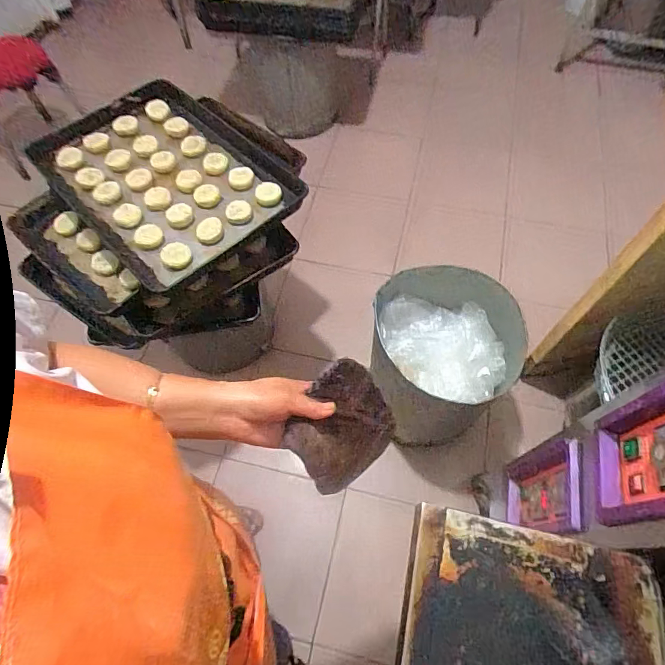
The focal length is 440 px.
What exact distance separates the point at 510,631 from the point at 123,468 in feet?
1.559

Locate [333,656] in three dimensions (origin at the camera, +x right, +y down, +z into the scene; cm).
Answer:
(0.2, 83.2, 113.8)

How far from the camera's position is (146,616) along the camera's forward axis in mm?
218

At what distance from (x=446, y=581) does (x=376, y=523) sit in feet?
2.776

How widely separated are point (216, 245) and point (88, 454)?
781 mm

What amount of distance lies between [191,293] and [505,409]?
103.8 cm

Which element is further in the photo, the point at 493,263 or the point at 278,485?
the point at 493,263

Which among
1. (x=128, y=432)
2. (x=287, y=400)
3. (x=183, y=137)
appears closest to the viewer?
(x=128, y=432)

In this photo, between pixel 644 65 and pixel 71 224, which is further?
pixel 644 65

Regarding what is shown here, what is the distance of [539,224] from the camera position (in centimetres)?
205.6

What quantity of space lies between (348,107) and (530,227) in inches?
39.60

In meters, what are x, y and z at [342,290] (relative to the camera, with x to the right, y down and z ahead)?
(0.040, -0.173, 1.810)

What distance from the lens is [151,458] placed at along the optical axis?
0.282m

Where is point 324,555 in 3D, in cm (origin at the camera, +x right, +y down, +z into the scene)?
(-2.2, 65.4, 129.8)

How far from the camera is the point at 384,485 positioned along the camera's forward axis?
1.348m

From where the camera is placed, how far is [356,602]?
1220 mm

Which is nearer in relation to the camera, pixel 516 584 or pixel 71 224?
pixel 516 584

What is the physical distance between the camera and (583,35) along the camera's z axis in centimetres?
217.5

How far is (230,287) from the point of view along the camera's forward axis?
1.001 meters

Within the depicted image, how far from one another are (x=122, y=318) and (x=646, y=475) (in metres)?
0.959

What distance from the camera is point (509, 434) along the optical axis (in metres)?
1.461

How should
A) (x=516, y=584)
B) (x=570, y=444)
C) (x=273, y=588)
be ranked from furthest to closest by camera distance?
(x=273, y=588), (x=570, y=444), (x=516, y=584)

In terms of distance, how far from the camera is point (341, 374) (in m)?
0.515
